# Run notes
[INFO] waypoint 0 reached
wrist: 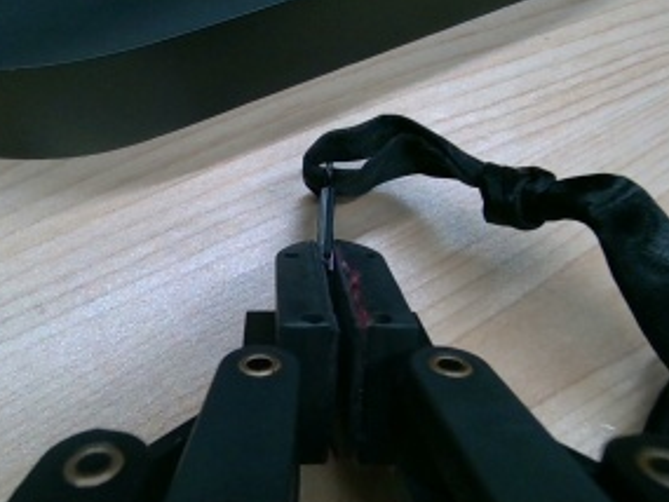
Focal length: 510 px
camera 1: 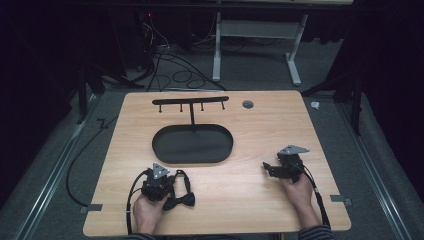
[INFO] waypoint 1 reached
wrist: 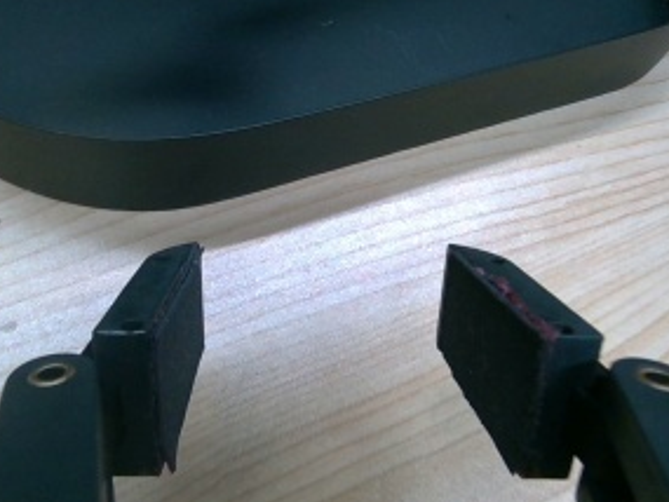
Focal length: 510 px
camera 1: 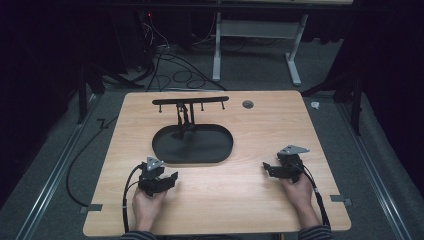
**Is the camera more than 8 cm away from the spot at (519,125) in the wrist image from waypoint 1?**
yes

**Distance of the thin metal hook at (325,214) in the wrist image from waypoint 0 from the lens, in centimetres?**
10.1 cm

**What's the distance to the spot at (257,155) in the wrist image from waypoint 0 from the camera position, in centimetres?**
13.2 cm

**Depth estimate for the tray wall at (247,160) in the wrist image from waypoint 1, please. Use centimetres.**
12.9 cm

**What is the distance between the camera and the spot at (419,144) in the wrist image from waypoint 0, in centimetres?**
10.4 cm

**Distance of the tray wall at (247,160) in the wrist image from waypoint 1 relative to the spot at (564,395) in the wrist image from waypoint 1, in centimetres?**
8.8 cm

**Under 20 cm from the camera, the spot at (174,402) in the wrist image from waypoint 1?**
yes

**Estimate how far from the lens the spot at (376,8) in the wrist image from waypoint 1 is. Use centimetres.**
19.2 cm

